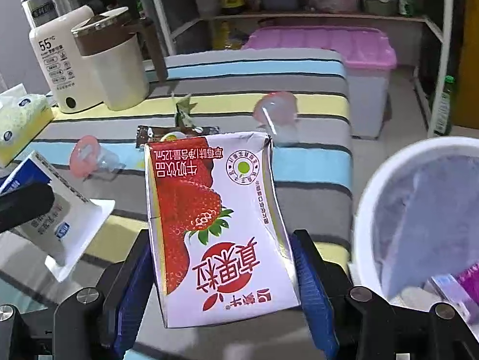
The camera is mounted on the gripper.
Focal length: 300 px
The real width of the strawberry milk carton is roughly 48 mm.
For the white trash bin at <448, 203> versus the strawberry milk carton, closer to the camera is the strawberry milk carton.
